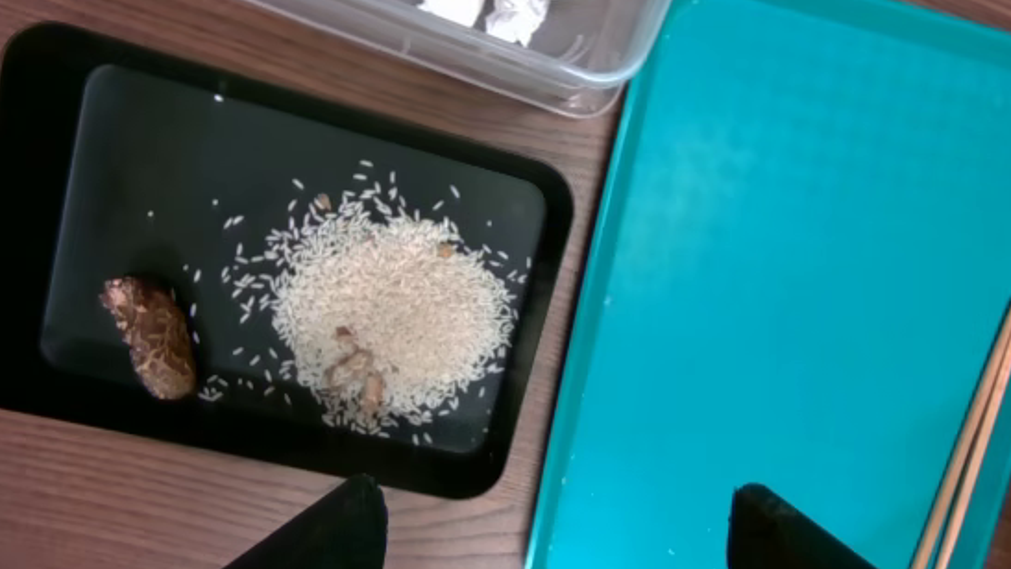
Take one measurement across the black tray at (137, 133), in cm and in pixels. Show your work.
Physical span ≈ 19.8 cm
Opposite edges: (210, 447), (298, 94)
Apparent span = sqrt((298 - 210)^2 + (447 - 94)^2) = 364 px
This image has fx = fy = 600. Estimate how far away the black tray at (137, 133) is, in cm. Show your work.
Distance from the camera = focal length * physical span / apparent span = 600 * 19.8 / 364 = 32.6 cm
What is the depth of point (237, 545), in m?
0.353
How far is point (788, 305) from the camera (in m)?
0.370
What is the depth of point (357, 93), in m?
0.324
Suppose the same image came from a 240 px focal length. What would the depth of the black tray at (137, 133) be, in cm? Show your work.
Distance from the camera = focal length * physical span / apparent span = 240 * 19.8 / 364 = 13.1 cm
